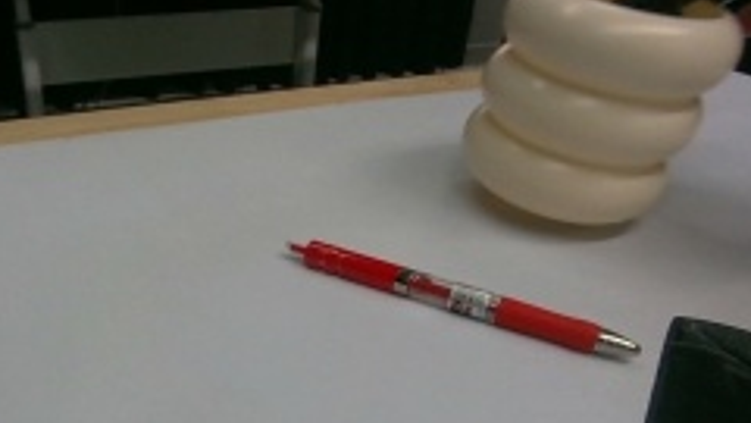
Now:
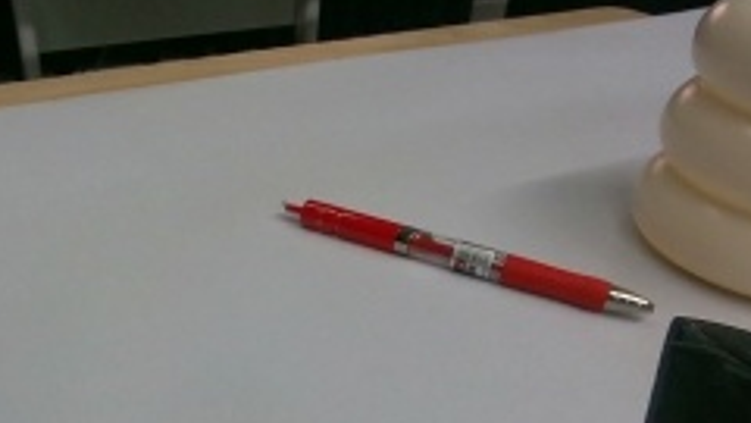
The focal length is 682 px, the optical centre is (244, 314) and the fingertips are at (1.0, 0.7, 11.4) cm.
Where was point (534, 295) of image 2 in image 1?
[528, 336]
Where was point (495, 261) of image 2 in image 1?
[491, 303]
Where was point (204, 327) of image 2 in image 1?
[210, 361]
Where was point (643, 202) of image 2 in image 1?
[634, 253]
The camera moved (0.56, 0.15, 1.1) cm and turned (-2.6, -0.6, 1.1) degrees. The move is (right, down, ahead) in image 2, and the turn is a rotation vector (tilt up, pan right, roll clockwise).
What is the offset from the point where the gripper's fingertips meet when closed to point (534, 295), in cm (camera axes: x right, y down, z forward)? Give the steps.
Match in image 1: (528, 336)
Lens distortion: small
With the camera's turn undone = (528, 336) rotated by (2.6, 0.6, -1.1) degrees = (536, 300)
Shift in y = 300 - 295 = 5 px, too small to triangulate
Depth ≈ 26.3 cm
Right of the camera = (x - centre x) * depth / focal length = (534 - 244) * 26.3 / 682 = 11.2 cm
Down from the camera = (y - centre y) * depth / focal length = (295 - 314) * 26.3 / 682 = -0.7 cm
Offset = (right, down, depth) - fingertips = (11.2, -0.7, 26.3) - (1.0, 0.7, 11.4) = (10.2, -1.4, 14.9) cm
Would the fingertips close on that exact spot? no
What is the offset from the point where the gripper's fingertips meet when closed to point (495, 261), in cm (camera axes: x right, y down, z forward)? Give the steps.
Match in image 1: (491, 303)
Lens distortion: small
With the camera's turn undone = (491, 303) rotated by (2.6, 0.6, -1.1) degrees = (499, 267)
Shift in y = 267 - 261 = 6 px, too small to triangulate
Depth ≈ 26.5 cm
Right of the camera = (x - centre x) * depth / focal length = (495 - 244) * 26.5 / 682 = 9.8 cm
Down from the camera = (y - centre y) * depth / focal length = (261 - 314) * 26.5 / 682 = -2.1 cm
Offset = (right, down, depth) - fingertips = (9.8, -2.1, 26.5) - (1.0, 0.7, 11.4) = (8.8, -2.8, 15.1) cm
Would the fingertips close on that exact spot? no
